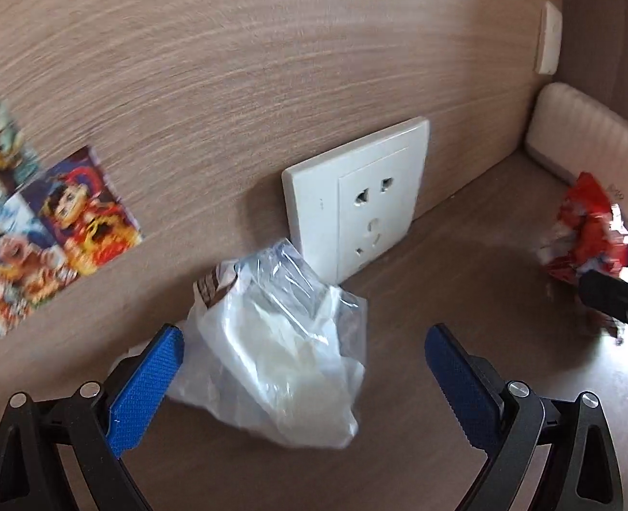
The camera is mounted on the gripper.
how far away is the spot at pixel [359, 200] from the camera in this shot
[cm] 13.4cm
How far off is the spot at pixel [359, 200] from point [210, 337] in cm? 8.7cm
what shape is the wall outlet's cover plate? roughly square
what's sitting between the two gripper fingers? a crumpled clear plastic bag with something white inside
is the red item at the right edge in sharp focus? no, it looks a bit blurry.
